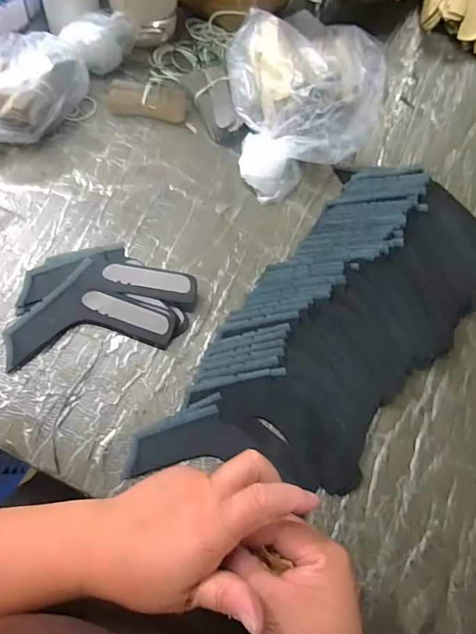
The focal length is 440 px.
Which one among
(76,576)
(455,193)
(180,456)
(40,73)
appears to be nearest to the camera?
(76,576)

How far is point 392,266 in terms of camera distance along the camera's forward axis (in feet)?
1.41

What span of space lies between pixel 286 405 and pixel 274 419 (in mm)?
16

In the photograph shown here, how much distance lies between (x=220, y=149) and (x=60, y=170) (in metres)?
0.18

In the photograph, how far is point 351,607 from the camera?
0.28 m

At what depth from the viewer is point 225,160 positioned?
1.592 feet

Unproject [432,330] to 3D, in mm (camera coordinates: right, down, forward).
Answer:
(175, 12, 421)

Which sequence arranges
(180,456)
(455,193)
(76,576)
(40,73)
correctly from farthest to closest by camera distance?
(455,193), (40,73), (180,456), (76,576)

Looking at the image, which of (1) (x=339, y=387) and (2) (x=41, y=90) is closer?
(1) (x=339, y=387)

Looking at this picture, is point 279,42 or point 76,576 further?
point 279,42

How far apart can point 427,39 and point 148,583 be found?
66.7 centimetres

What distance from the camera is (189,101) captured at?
1.594ft

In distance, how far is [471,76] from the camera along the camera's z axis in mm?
559

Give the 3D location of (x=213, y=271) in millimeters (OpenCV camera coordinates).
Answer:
(-27, -46, 440)

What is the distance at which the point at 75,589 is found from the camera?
259mm

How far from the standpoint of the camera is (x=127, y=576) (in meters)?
0.26

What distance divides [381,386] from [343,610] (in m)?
0.19

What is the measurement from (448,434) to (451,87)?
0.41m

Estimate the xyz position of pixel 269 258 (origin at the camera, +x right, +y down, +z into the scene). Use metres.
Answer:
(0.030, -0.060, 0.452)

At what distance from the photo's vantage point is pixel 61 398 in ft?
1.24

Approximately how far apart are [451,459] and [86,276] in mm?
367

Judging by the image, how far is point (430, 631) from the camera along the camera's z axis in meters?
0.35

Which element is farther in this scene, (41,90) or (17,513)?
(41,90)
